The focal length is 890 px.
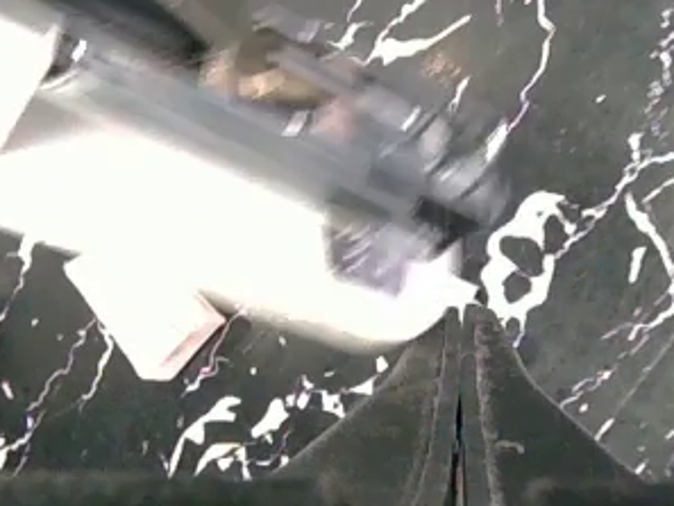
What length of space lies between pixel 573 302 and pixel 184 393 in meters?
0.14

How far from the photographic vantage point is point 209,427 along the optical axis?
312mm

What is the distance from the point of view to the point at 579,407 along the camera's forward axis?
0.26 m

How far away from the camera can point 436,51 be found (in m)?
0.30

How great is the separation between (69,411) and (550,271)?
18.1 centimetres

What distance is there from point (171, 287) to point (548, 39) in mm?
152

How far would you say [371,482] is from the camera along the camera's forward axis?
0.08 metres

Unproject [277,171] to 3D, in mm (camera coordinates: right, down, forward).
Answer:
(-8, -11, 123)

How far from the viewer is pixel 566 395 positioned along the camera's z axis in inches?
10.34

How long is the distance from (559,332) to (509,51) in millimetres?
95

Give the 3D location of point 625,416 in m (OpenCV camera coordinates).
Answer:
(0.084, 0.048, 0.254)

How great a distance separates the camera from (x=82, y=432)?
333mm

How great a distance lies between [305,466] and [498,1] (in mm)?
241

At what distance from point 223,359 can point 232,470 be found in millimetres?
37

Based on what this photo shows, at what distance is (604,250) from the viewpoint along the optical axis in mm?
265

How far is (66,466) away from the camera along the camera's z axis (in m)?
0.33

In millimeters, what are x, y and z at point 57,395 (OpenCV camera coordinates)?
(-99, 51, 341)

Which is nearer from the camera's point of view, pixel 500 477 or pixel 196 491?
pixel 196 491

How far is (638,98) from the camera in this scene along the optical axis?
26.9 cm
